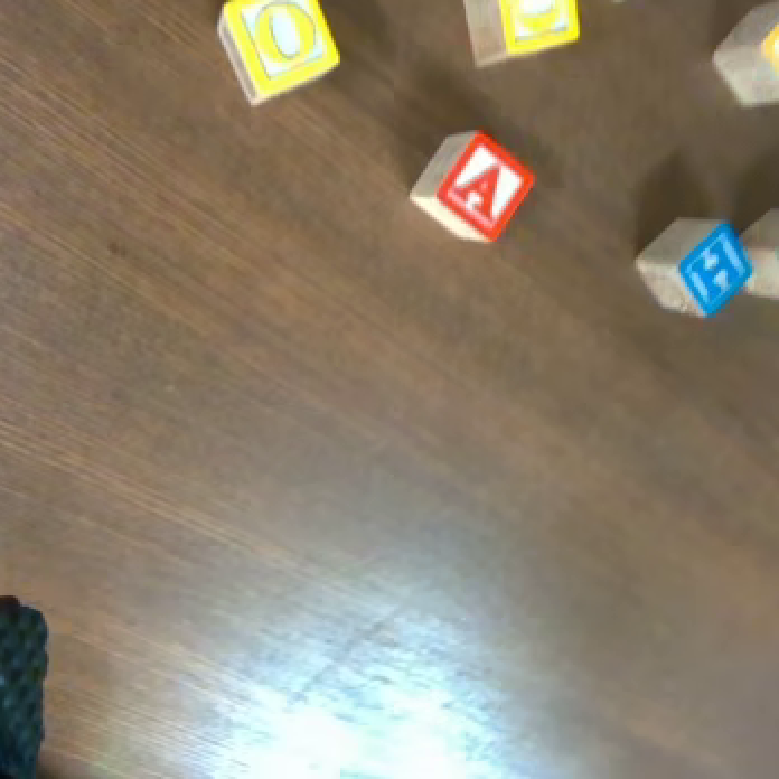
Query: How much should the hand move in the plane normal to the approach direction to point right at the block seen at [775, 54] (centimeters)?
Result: Go 15.6 cm to the right and 6.1 cm up.
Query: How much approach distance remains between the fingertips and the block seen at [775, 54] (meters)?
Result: Close to 0.252 m.
